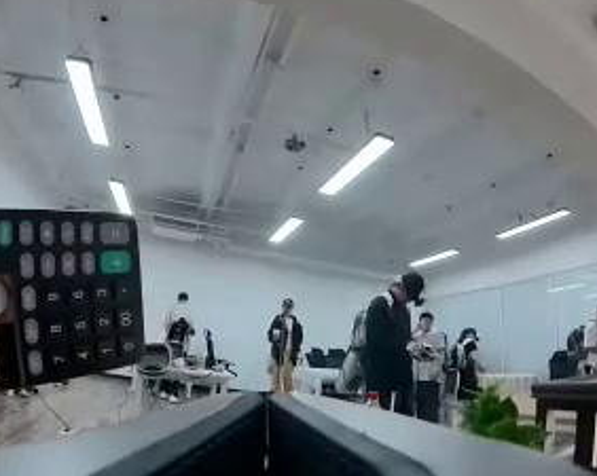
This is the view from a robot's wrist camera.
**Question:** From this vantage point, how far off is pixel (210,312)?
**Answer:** 5.76 meters

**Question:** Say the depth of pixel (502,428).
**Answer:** 0.61 meters

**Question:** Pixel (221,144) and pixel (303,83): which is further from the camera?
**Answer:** pixel (221,144)

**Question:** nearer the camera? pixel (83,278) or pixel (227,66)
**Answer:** pixel (83,278)

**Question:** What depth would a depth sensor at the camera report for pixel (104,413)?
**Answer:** 3.04 meters

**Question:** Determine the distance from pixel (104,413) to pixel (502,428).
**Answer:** 3.96 meters

